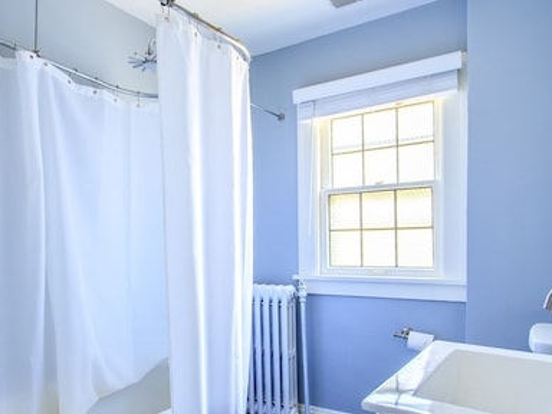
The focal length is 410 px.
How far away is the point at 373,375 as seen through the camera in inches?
96.0

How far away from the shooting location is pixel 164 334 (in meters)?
2.29

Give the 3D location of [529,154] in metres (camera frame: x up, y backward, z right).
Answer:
(0.23, -2.08, 1.15)

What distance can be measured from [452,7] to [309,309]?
1.86 metres

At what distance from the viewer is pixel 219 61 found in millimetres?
1820

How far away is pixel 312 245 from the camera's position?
8.76 feet

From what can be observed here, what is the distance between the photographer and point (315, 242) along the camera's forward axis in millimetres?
2674

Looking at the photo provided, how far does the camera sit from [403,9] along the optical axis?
2506 millimetres

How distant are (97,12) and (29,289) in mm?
1545

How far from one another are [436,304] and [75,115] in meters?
2.10

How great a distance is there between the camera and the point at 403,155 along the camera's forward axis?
100.0 inches

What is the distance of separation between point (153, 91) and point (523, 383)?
2.35m

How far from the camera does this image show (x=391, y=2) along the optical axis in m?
2.44

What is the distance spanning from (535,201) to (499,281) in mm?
394

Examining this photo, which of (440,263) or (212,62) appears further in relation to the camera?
(440,263)

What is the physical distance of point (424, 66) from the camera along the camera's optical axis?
2.39 metres

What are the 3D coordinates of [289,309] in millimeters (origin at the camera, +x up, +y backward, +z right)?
(-636, -2526, 73)

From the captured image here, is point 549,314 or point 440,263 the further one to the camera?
point 440,263

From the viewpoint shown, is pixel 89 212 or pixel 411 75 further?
pixel 411 75

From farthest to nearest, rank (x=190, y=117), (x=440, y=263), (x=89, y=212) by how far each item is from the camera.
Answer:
(x=440, y=263), (x=89, y=212), (x=190, y=117)

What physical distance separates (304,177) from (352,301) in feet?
2.72

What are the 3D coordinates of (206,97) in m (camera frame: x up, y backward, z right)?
(0.46, -1.77, -0.30)

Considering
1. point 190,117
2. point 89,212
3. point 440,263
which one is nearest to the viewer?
point 190,117
